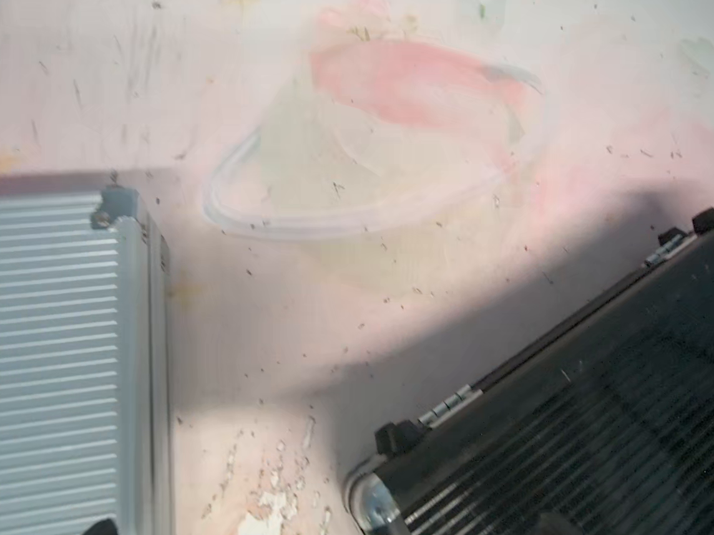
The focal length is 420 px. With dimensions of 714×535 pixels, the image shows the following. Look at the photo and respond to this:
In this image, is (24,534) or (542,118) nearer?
(24,534)

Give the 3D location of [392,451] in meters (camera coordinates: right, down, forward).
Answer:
(0.016, 0.080, 0.195)

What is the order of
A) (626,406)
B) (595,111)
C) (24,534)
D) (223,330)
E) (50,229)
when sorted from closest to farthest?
(24,534) → (50,229) → (626,406) → (223,330) → (595,111)

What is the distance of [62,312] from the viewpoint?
6.61 inches

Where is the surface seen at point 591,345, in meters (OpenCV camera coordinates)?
(0.115, 0.036, 0.214)

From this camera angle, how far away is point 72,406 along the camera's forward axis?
157mm

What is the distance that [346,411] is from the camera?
0.775 feet

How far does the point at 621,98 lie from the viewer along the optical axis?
34.8cm

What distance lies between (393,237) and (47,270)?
18.6cm

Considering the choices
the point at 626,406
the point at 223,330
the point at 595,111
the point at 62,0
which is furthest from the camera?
the point at 595,111

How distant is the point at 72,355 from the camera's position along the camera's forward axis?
16.3 cm

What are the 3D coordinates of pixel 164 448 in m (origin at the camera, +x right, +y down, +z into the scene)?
(-0.094, 0.082, 0.197)

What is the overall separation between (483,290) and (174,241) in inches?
7.63

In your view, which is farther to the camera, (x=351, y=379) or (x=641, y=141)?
(x=641, y=141)

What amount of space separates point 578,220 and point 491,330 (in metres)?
0.10

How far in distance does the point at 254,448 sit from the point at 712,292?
0.832ft

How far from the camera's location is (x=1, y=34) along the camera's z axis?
0.26 meters

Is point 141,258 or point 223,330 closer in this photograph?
point 141,258

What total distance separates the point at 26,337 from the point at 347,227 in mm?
173

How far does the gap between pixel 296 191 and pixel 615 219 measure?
22.7 cm

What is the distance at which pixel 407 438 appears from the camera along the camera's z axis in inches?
7.54

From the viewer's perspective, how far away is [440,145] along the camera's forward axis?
301mm

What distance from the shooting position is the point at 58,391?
0.517ft
